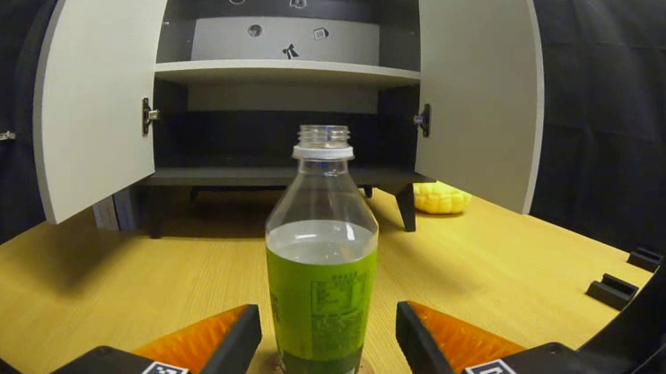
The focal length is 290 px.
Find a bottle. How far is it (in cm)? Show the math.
Pixel: (322, 221)
Edges: (267, 258), (375, 258)
Span in pixels = 375 − 267 = 108 px
Actual span ≈ 5.8 cm
Depth = focal length × actual span / span in pixels = 290 × 5.8 / 108 = 15.6 cm
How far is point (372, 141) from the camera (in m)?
0.73
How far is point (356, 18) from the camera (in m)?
0.68
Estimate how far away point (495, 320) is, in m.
0.26
